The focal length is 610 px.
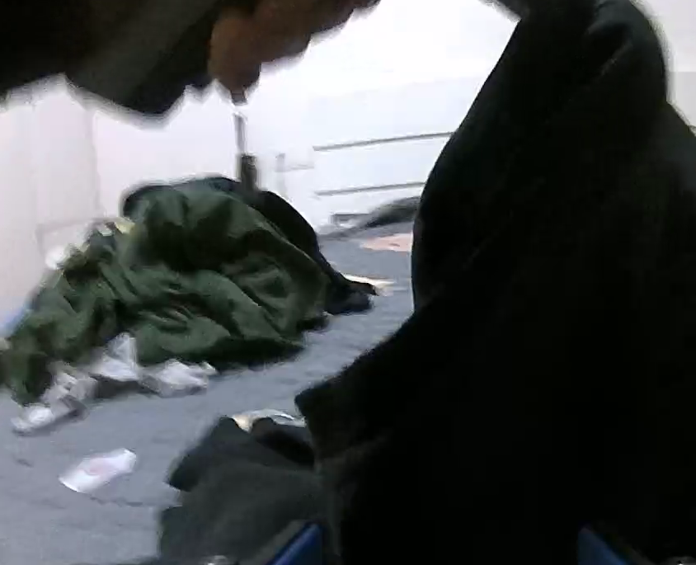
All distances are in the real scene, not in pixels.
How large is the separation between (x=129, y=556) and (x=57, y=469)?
203 millimetres

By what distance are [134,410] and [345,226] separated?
1374 mm

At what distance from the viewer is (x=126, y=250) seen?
30.74 inches

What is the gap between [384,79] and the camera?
2124mm

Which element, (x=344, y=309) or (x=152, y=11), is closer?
(x=152, y=11)

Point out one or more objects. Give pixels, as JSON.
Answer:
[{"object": "black garment", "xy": [576, 330]}]

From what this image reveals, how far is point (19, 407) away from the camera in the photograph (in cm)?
73.5

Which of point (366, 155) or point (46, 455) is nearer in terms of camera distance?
point (46, 455)

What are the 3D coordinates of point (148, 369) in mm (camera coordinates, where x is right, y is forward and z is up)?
(-242, 707, -96)

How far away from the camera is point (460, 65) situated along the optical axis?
79.32 inches

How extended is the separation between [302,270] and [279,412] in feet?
1.012

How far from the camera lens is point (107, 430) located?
0.616 m

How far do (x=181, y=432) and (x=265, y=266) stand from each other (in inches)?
11.65

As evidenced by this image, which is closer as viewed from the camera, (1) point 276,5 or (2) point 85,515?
(1) point 276,5

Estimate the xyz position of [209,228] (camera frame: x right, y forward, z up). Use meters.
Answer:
(-0.188, 0.818, 0.076)

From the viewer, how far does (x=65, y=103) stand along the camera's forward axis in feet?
8.261

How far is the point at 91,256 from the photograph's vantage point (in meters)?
0.799

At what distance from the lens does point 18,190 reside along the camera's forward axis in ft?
7.376
